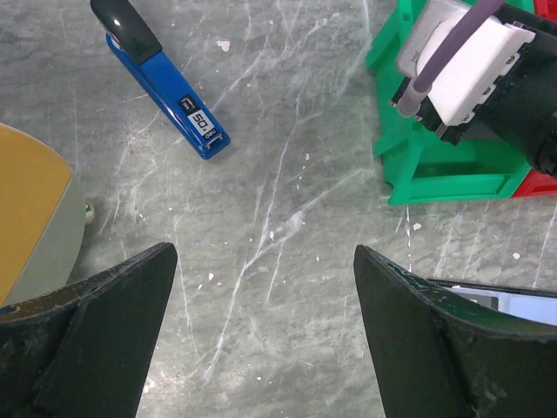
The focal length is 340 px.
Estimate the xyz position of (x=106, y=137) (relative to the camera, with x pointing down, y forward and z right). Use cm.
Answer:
(-6.8, 31.1, -15.7)

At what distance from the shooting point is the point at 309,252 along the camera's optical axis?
1.061 ft

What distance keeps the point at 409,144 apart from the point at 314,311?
0.558ft

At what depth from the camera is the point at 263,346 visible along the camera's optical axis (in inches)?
12.26

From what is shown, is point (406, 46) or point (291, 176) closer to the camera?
point (406, 46)

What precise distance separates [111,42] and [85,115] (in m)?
0.071

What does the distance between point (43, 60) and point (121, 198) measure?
0.147 meters

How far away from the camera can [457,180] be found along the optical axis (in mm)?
298

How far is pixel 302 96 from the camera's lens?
1.102 ft

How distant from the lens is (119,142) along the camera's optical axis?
0.312 meters

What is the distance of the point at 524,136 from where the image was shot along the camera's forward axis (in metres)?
0.210

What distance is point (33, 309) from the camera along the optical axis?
0.250 ft

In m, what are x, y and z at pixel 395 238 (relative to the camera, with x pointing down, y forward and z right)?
(0.026, 0.334, 0.116)

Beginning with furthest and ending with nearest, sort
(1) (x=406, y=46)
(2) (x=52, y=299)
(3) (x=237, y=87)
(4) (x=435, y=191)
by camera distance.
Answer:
1. (3) (x=237, y=87)
2. (4) (x=435, y=191)
3. (1) (x=406, y=46)
4. (2) (x=52, y=299)

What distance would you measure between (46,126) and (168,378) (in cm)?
25.1

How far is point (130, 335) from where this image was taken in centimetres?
11.0

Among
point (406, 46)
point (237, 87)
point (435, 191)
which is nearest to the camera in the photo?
point (406, 46)

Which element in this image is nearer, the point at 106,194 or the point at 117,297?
the point at 117,297

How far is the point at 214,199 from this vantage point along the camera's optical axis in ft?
1.041

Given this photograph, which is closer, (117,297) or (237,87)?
(117,297)

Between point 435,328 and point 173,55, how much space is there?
0.332 meters

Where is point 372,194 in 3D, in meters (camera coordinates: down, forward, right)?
(-0.016, 0.335, 0.093)

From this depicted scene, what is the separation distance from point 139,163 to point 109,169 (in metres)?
0.028
